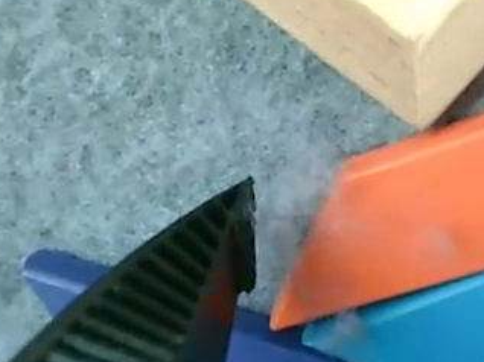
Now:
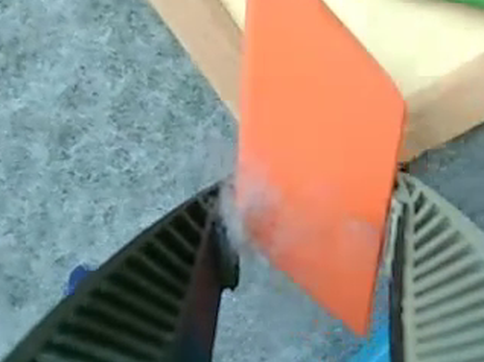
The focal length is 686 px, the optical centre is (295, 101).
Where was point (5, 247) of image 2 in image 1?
out of view
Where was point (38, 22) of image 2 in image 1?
out of view
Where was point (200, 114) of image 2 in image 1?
[164, 0]
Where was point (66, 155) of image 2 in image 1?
[24, 91]
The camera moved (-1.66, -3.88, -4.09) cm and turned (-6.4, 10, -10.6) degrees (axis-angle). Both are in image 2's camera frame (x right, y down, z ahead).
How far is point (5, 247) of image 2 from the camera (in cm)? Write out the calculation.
In image 1: out of view, so can't triangulate
Estimated depth ≈ 16.5 cm
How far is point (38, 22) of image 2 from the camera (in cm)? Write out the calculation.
In image 1: out of view, so can't triangulate
Estimated depth ≈ 14.5 cm
